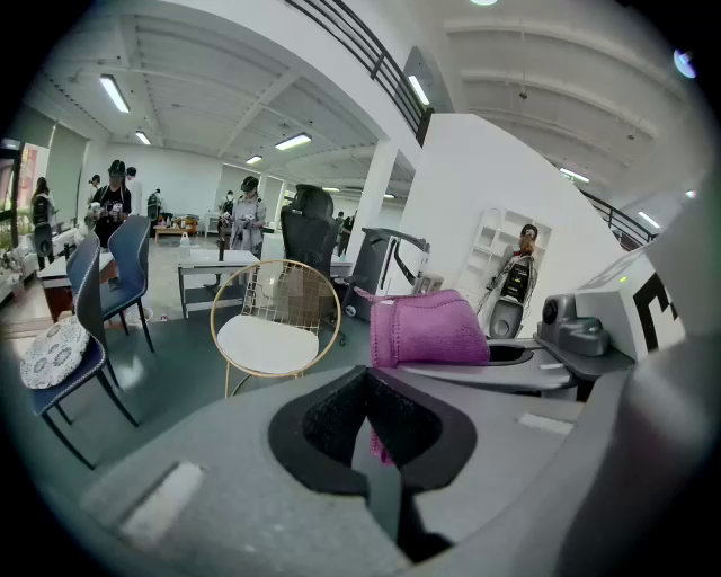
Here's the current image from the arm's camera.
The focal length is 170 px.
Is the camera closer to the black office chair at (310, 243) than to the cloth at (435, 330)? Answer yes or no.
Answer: No
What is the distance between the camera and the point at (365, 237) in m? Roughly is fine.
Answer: About 1.7 m
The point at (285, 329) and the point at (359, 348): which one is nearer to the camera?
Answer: The point at (285, 329)
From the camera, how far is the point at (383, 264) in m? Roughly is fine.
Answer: About 1.7 m
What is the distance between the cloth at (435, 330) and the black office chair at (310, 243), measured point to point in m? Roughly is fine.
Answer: About 1.0 m
